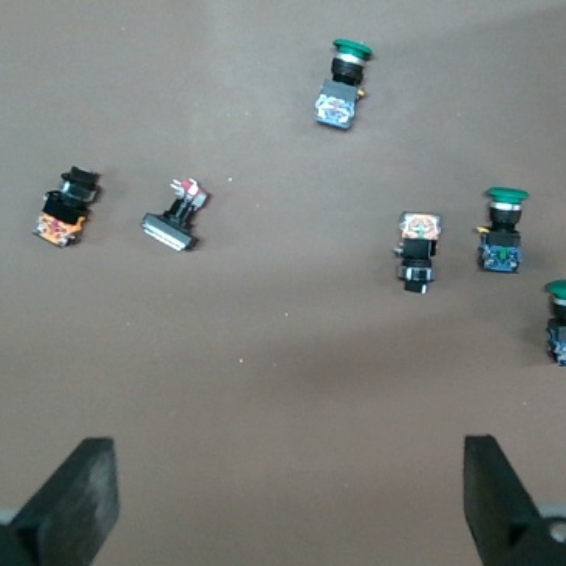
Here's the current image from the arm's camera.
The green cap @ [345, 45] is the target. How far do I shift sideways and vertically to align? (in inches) Right: 1.2 in / up: 7.4 in.
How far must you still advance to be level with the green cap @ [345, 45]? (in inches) About 15.9 in.
